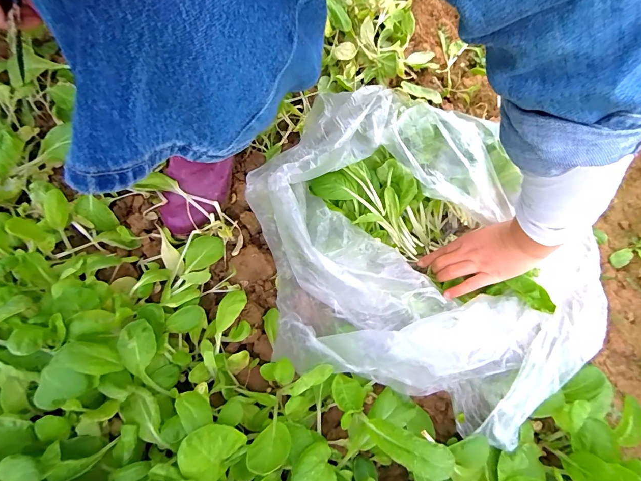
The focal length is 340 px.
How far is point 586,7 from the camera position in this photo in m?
0.15

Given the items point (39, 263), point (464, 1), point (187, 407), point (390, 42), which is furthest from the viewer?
point (390, 42)

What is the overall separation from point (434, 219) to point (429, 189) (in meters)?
0.09

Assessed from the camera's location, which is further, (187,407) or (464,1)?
(187,407)

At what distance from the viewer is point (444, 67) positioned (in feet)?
1.98

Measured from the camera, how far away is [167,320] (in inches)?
16.58

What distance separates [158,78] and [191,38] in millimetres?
25

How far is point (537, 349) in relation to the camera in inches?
14.70

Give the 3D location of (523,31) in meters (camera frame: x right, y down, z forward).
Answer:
(0.101, -0.104, 0.167)

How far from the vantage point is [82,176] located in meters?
0.15

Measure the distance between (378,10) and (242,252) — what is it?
0.46 meters

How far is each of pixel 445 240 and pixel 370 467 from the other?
33.0cm

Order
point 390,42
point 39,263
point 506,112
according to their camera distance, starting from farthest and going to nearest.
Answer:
point 390,42, point 39,263, point 506,112

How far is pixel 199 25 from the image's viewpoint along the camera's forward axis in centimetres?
15.0

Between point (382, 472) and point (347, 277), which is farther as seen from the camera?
point (382, 472)

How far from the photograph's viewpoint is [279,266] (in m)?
0.49

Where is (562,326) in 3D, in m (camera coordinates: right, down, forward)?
(0.268, 0.095, 0.365)

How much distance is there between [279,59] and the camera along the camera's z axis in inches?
8.04

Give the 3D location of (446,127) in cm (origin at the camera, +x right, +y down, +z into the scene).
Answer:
(16.9, -15.1, 45.1)

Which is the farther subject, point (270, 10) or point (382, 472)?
point (382, 472)

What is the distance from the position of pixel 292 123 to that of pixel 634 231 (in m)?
0.63

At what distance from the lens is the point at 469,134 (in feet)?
1.48

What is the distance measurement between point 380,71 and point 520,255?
368mm
